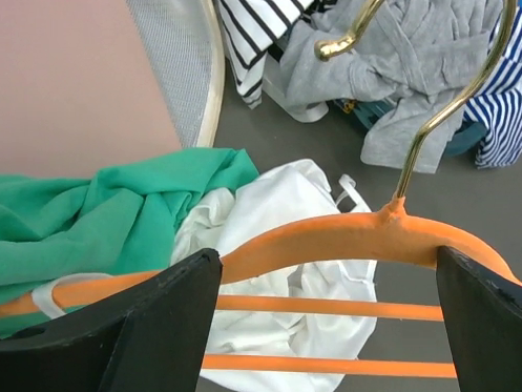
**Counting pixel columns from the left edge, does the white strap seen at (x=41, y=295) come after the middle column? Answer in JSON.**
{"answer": "no"}

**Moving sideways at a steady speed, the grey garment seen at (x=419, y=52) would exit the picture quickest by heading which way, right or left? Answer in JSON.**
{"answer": "right"}

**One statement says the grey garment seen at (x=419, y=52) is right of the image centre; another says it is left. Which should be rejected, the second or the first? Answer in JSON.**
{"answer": "the second"}

